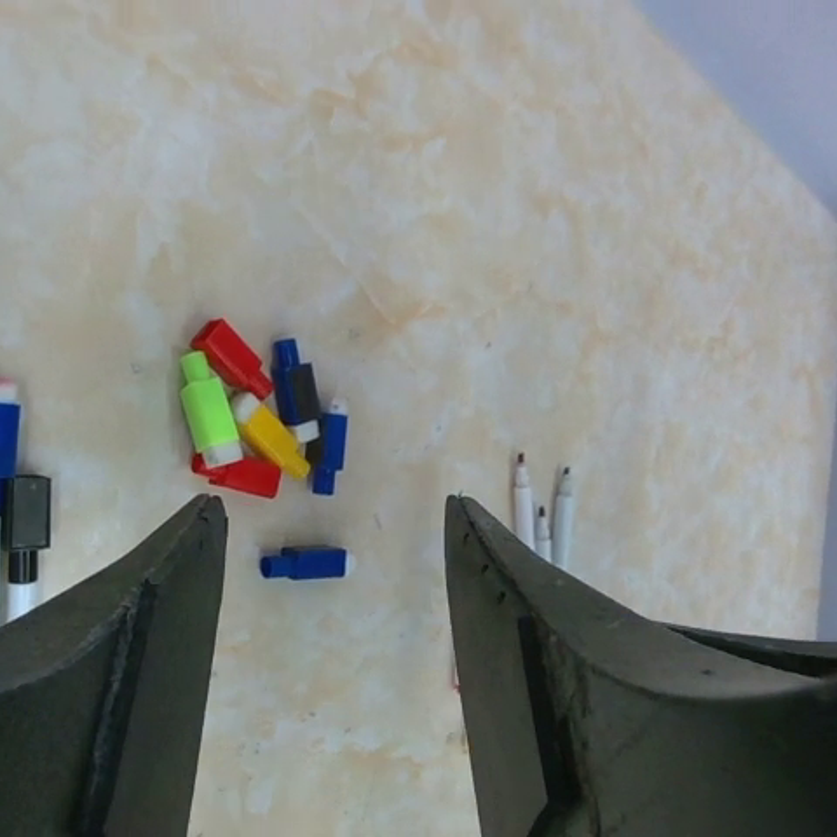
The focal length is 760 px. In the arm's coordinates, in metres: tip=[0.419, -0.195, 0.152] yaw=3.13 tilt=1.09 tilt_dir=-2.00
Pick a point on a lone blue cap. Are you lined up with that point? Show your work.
Lone blue cap: pixel (304, 560)
Spot straight below the gripper: (92, 498)
Offset right in the picture ≈ 0.081 m
Offset up in the picture ≈ -0.025 m
Picture right, in the arm's axes = (cos(yaw), sin(yaw)) = (cos(3.13), sin(3.13)) = (-1.000, 0.012)
Picture up, in the arm's axes = (-sin(yaw), cos(yaw)) = (-0.012, -1.000)
Move = offset right · picture right + offset up · picture up = 0.081 · (-1.000, 0.012) + (-0.025) · (-0.012, -1.000) = (-0.081, 0.026) m
Goal = tip + move = (0.419, -0.195) + (-0.081, 0.026) = (0.338, -0.169) m
Distance to move = √((-0.081)² + 0.026²) = 0.085 m
Lined up (within 0.02 m)? 0.085 ≥ 0.02, so no
